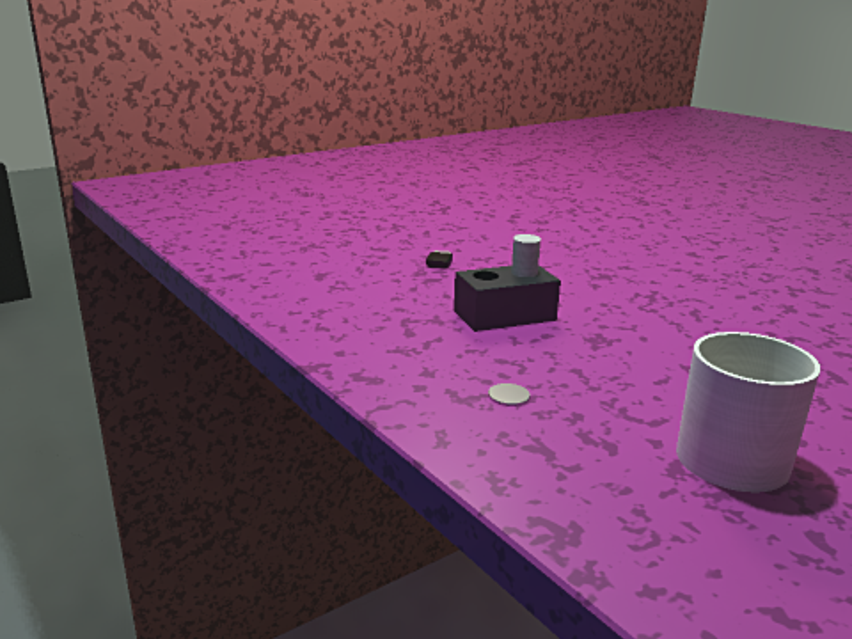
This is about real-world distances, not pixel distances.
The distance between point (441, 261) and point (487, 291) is 127 millimetres.
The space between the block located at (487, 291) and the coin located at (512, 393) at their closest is 79 millimetres.
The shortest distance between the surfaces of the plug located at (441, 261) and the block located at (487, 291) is 83 millimetres.
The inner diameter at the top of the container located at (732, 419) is 52 millimetres.
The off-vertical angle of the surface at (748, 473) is 1°.
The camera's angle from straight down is 66°.
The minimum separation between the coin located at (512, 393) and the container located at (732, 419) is 85 millimetres.
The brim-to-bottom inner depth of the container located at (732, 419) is 55 millimetres.
